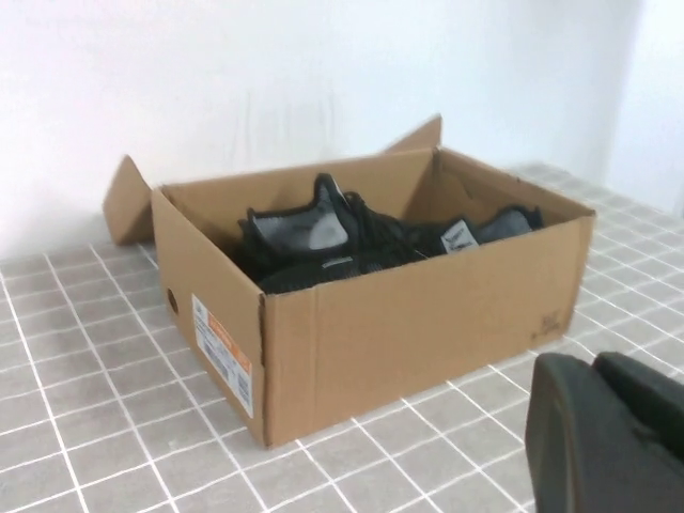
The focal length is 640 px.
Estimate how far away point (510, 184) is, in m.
0.63
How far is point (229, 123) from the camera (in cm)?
77.3
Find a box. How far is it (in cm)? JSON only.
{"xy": [305, 360], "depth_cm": 44.0}
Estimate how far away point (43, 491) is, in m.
0.42
